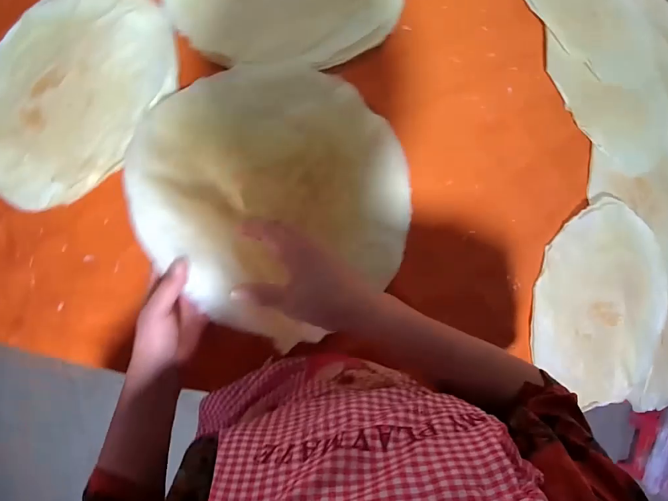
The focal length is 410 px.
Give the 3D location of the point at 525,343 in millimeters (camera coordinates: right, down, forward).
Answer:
(322, 148, 612)

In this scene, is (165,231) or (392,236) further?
(392,236)

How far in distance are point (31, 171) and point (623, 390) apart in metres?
1.139

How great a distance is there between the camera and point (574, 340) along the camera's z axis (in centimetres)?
62.4

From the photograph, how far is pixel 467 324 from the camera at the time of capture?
1.926 feet

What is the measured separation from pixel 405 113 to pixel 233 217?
29.3 centimetres

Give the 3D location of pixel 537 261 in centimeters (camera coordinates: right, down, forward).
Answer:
(33.7, 1.3, 61.3)

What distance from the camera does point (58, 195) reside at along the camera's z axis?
0.478 meters

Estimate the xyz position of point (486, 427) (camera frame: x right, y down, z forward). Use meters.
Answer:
(0.119, 0.131, 0.272)

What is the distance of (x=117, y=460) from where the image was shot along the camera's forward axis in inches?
12.17

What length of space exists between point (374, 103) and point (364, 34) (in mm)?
108

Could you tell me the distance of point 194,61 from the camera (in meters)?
0.503

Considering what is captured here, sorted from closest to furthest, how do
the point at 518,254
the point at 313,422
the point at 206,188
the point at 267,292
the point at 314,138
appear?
the point at 313,422, the point at 267,292, the point at 206,188, the point at 314,138, the point at 518,254

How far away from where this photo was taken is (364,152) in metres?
0.548

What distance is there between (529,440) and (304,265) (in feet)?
0.781

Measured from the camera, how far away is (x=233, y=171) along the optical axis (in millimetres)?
512

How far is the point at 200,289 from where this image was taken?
0.382 meters

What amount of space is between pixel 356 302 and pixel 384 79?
364mm

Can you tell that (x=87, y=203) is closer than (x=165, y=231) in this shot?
No

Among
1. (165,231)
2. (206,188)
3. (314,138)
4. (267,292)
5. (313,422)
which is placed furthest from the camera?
(314,138)

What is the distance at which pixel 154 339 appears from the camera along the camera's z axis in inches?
14.16

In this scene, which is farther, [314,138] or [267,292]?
[314,138]

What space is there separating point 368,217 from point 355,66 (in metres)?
0.222
